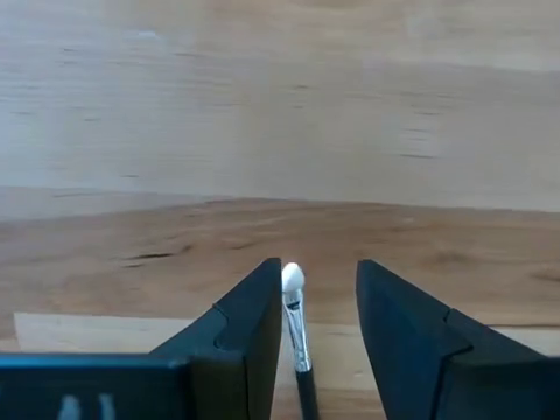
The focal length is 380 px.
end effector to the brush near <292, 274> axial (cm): 1.7
